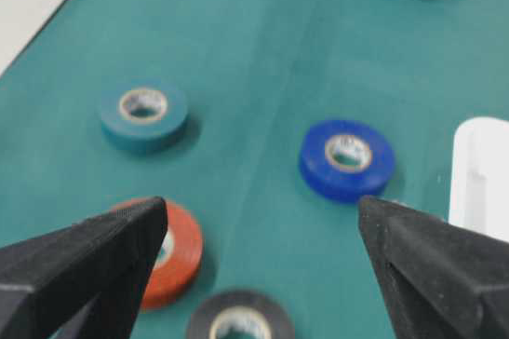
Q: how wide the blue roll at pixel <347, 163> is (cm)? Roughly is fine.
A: around 7 cm
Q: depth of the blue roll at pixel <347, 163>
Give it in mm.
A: around 472 mm
